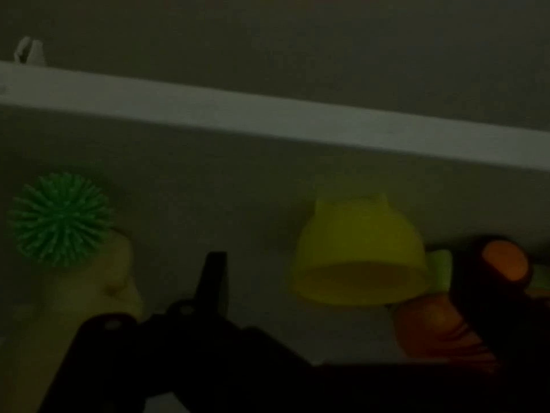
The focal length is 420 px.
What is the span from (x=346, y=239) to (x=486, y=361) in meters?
0.098

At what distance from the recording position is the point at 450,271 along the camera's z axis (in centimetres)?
20.9

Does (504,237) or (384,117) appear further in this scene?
(504,237)

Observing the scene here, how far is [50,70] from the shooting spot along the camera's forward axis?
0.489 feet

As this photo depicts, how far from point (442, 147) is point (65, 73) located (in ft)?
0.471

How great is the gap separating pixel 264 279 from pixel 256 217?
73mm

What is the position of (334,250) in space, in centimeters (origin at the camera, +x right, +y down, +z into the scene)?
(2.3, 1.7, 16.4)

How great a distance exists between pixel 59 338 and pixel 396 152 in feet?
0.534

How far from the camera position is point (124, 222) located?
0.205 meters

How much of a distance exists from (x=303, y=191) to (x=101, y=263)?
0.101 meters

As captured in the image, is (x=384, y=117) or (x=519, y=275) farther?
(x=519, y=275)

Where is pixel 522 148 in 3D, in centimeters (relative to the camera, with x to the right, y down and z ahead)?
(9.9, -2.3, 17.2)

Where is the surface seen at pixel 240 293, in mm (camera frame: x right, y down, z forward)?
(-23, 59, 281)

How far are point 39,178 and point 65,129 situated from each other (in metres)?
0.025

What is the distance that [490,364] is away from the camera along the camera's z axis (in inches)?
7.89

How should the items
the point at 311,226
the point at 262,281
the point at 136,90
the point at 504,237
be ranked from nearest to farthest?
the point at 136,90
the point at 311,226
the point at 504,237
the point at 262,281

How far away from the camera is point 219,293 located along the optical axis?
0.129 metres

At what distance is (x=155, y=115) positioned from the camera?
5.88 inches

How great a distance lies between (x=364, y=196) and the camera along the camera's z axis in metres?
0.183

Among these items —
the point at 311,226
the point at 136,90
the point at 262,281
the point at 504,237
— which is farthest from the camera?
the point at 262,281

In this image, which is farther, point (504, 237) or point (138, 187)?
point (504, 237)

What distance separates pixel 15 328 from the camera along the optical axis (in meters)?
0.191

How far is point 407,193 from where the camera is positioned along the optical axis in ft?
0.596
